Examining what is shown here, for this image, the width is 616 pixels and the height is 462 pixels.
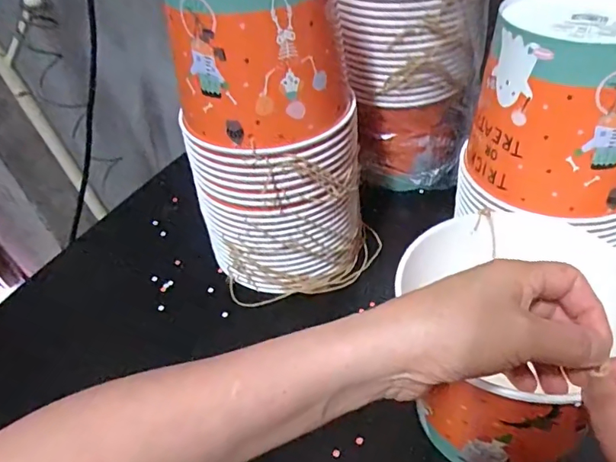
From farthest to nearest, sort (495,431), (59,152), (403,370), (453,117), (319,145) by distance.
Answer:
(59,152), (453,117), (319,145), (495,431), (403,370)

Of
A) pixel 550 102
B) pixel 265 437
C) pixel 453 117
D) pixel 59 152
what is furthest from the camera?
pixel 59 152

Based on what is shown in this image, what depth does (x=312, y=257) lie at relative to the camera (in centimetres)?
49.6

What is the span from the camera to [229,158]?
1.381 ft

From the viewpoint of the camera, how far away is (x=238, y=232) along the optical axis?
47.4cm

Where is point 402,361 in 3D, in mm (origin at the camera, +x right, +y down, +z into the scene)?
(42, 58, 218)

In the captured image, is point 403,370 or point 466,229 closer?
point 403,370

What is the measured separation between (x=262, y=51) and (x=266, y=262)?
21.0 centimetres

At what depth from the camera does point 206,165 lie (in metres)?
0.440

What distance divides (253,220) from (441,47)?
0.257 meters

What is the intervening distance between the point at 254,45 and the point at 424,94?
24.1cm

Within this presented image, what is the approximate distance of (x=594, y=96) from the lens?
31.9 cm

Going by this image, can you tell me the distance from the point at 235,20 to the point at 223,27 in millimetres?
10

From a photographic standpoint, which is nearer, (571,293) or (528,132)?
(571,293)

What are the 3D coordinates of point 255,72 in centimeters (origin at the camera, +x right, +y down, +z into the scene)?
(-3.9, -11.8, 36.9)

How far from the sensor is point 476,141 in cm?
41.2

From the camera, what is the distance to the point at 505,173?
15.12 inches

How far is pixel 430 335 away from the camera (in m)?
0.217

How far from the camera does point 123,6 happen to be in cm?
96.6

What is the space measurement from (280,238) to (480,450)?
246mm

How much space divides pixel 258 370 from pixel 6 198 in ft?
4.032

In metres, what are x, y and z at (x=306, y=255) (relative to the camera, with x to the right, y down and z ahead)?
(-0.001, 0.024, 0.491)

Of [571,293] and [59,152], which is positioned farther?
[59,152]
